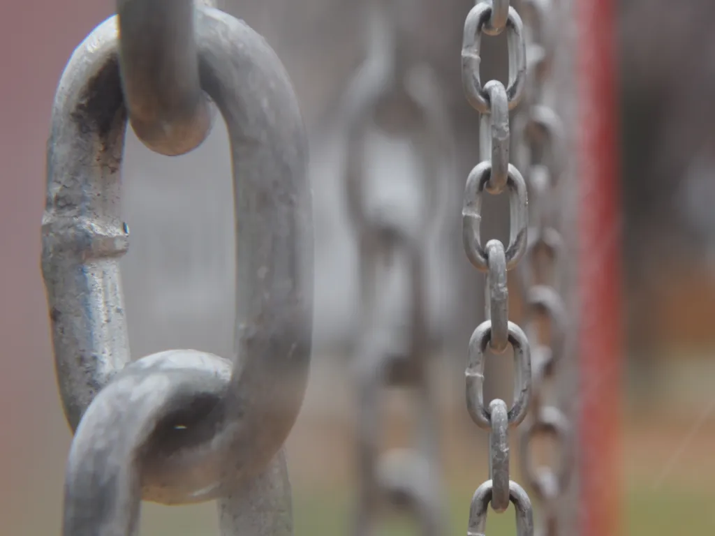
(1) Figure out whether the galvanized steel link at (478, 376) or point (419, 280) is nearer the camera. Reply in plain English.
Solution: Comparing point (419, 280) and the galvanized steel link at (478, 376), the smaller distance from the camera belongs to the galvanized steel link at (478, 376).
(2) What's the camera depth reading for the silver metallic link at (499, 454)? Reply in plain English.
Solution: Seen from the camera, the silver metallic link at (499, 454) lies at a depth of 41.8 centimetres.
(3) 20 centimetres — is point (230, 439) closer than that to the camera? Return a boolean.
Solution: False
